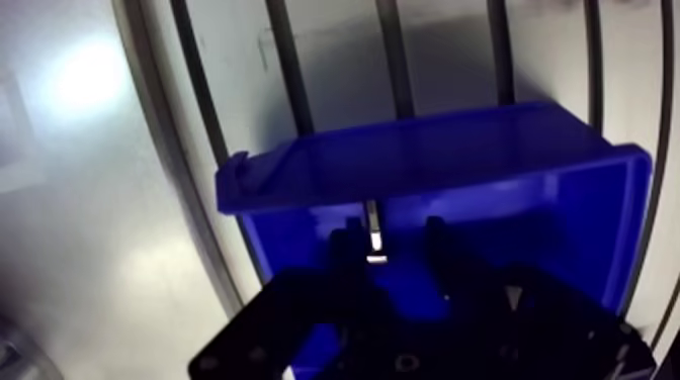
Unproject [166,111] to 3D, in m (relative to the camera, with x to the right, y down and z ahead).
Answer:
(-0.087, -0.045, 0.198)

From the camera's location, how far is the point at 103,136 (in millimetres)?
201

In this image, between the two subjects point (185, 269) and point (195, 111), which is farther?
point (185, 269)

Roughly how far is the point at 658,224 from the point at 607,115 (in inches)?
3.54

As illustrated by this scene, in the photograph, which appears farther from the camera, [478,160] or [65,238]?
[65,238]

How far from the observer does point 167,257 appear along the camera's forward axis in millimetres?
236

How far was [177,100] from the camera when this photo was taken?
19.6 cm

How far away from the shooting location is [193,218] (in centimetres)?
22.0

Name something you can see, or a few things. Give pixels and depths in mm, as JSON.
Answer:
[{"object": "blue bin", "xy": [456, 152], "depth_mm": 133}]

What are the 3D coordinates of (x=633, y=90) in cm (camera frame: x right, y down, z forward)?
(15.9, -5.3, 14.8)

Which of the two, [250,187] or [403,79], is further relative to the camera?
[403,79]

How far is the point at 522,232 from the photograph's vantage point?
0.624 feet

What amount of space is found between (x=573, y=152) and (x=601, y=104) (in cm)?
8.1

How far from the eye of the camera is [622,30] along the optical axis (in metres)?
0.136

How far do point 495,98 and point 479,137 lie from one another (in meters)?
0.041

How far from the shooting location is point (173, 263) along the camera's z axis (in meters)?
0.237

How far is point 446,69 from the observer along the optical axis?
16.5 centimetres

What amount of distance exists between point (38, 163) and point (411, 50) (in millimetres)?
252
